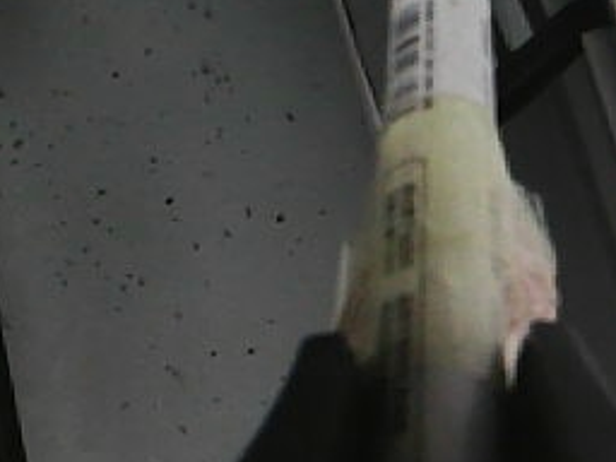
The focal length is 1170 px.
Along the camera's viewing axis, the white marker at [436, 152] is 13.3 cm out.
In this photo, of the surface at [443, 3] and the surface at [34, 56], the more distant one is the surface at [34, 56].
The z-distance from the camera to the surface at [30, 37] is 109.3 cm.
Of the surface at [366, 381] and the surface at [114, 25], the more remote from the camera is the surface at [114, 25].
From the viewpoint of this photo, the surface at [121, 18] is 110.6 cm away.
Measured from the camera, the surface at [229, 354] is 106.3 cm away.
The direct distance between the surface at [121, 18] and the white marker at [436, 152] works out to 100.9 cm.
